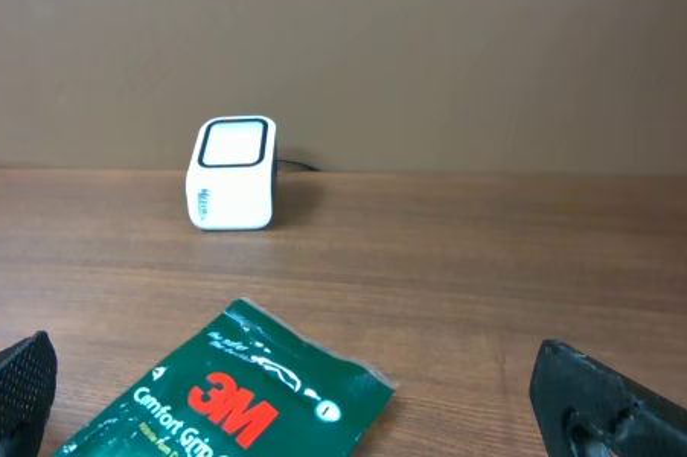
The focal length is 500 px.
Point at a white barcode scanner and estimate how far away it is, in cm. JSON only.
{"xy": [232, 160], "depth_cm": 52.4}
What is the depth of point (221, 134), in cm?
55.9
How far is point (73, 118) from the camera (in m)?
0.69
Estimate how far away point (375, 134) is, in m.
0.61
